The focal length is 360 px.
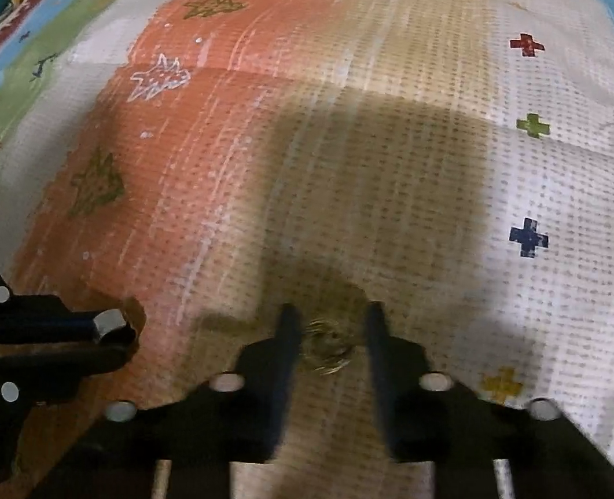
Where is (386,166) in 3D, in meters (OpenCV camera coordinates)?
(0.030, -0.032, 0.132)

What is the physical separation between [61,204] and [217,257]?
9.7 centimetres

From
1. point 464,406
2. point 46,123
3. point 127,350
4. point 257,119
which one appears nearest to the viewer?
point 464,406

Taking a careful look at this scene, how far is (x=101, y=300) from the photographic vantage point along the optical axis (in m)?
0.129

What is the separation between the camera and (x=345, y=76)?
149 mm

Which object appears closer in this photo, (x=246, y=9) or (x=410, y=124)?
(x=410, y=124)

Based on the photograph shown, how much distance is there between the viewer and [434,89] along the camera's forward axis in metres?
0.141

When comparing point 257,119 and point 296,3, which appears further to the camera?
point 296,3

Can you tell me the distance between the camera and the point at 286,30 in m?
0.166

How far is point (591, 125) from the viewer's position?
0.407 feet

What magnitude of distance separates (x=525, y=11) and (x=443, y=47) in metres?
0.084

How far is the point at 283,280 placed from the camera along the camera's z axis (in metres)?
0.123

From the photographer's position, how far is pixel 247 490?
3.91 inches

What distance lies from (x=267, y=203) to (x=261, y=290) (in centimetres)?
3.3

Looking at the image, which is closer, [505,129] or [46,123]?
[505,129]

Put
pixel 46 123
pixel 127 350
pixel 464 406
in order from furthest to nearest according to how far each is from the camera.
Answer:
pixel 46 123, pixel 127 350, pixel 464 406

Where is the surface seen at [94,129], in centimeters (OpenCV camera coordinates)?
(-11.7, -6.3, 16.1)

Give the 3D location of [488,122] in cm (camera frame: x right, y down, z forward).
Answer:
(7.8, -5.5, 13.2)

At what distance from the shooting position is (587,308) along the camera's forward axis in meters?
0.102

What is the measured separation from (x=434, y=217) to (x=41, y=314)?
15.0 cm

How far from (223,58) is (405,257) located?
5.39 inches

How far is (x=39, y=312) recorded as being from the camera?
0.337ft

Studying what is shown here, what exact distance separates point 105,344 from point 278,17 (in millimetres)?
186
